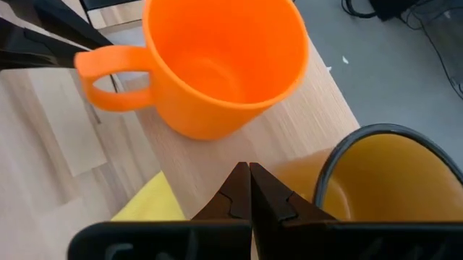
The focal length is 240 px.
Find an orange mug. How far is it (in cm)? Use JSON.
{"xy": [225, 66], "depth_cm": 19.3}
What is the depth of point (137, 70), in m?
0.116
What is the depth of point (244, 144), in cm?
20.1
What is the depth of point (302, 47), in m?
0.128
